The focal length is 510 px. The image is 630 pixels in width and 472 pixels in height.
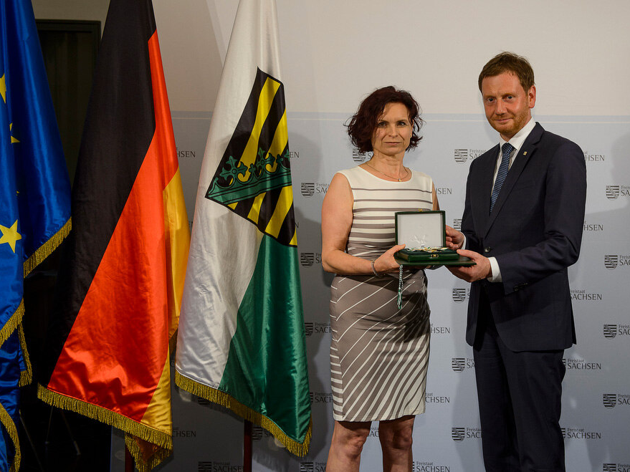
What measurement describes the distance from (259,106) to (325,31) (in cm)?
91

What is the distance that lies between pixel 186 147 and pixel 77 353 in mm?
1269

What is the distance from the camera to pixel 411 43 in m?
2.87

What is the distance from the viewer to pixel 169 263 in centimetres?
221

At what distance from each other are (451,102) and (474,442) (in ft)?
6.43

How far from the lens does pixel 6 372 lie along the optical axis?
6.56 ft

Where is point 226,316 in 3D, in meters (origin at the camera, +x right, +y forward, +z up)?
(-0.37, 2.12, -0.34)

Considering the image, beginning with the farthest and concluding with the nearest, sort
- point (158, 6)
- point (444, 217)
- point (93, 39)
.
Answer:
point (93, 39) → point (158, 6) → point (444, 217)

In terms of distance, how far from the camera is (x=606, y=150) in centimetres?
292

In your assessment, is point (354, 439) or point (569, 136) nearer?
point (354, 439)

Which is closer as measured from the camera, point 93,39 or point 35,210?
point 35,210

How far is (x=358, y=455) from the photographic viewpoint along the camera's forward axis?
2093mm

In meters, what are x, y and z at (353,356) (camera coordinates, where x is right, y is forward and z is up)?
(0.16, 2.05, -0.48)

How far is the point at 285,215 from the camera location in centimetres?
224

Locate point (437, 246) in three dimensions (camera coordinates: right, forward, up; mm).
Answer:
(469, 1955, -38)

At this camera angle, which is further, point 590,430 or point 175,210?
point 590,430

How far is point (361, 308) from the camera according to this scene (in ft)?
6.71

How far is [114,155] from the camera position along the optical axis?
211 cm

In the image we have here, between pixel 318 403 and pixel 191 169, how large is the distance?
4.92 feet

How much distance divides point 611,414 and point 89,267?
2.88 m

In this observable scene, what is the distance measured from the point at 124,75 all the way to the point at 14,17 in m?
0.51

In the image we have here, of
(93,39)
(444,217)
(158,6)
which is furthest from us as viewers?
(93,39)

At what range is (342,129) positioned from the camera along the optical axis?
2888mm
